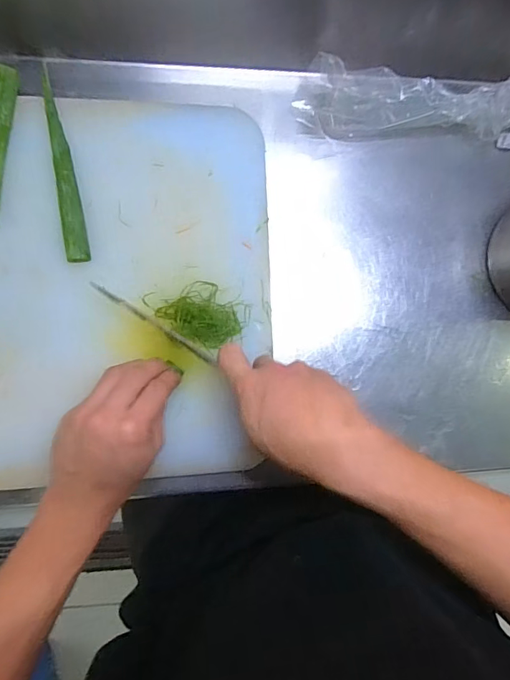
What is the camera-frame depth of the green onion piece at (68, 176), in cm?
39.2
